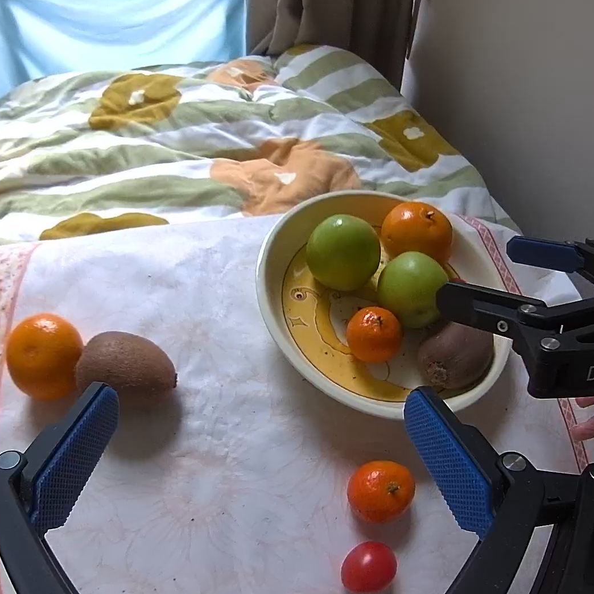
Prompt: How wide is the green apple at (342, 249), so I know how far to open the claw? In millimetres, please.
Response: 52 mm

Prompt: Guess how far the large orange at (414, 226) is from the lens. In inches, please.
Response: 9.5 in

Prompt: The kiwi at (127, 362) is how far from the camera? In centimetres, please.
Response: 18.5 cm

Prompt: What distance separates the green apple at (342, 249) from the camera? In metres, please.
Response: 0.230 m

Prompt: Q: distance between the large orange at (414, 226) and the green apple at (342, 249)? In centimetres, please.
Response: 6.4 cm

